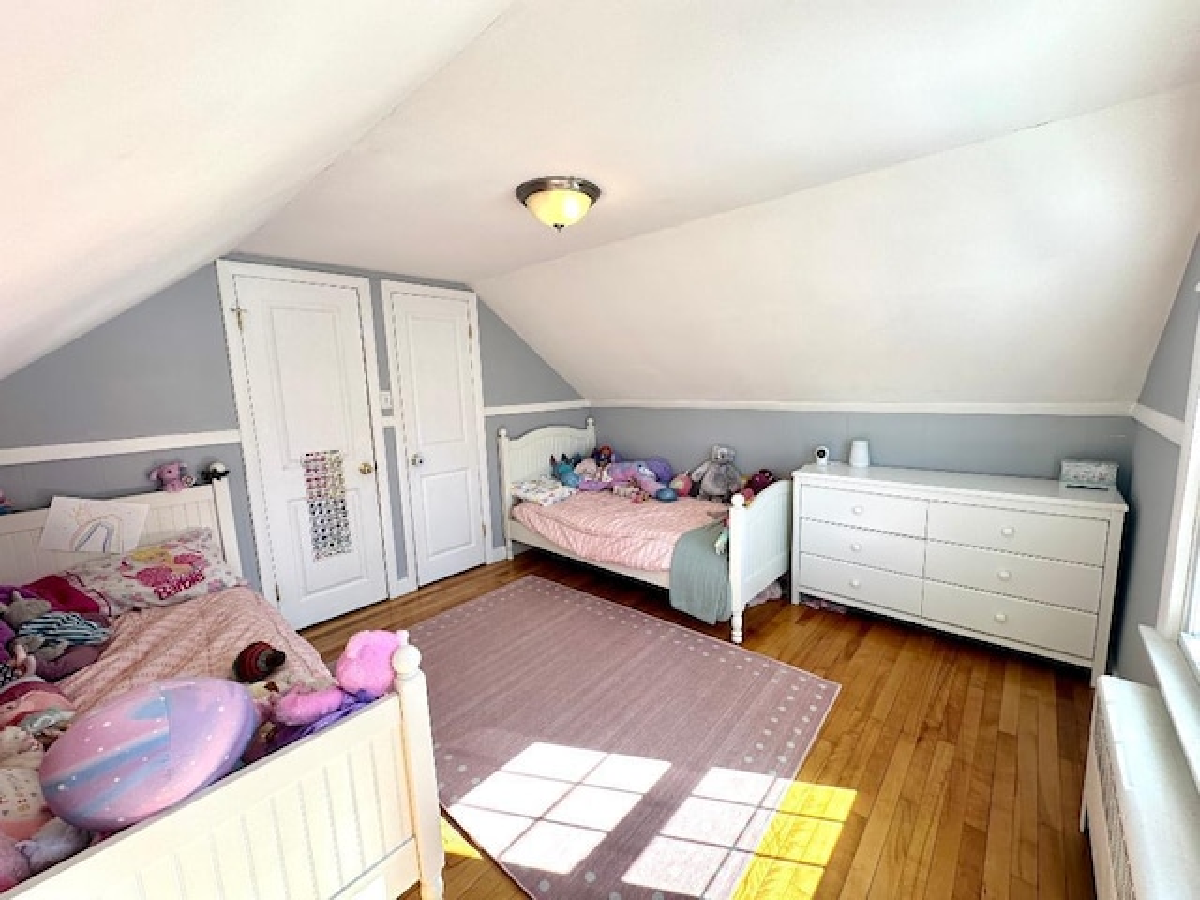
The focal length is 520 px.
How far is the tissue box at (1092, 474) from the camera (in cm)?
245.4
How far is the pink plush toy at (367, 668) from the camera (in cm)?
129.6
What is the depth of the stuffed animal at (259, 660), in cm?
157.5
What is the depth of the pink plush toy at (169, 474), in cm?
251.6
